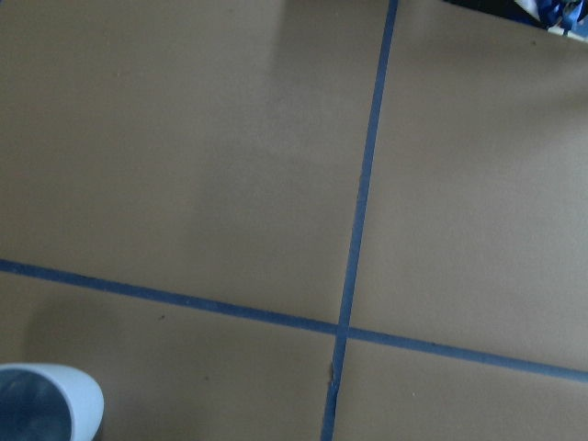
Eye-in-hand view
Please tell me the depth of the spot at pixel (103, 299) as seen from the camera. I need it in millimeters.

364 mm.

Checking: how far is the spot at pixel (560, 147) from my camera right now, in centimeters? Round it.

Estimated at 48 cm.

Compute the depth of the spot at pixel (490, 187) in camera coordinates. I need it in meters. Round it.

0.45 m or so.

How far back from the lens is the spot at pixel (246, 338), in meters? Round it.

Roughly 0.37 m.

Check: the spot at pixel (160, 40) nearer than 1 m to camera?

Yep.

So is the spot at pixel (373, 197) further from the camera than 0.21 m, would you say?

Yep.

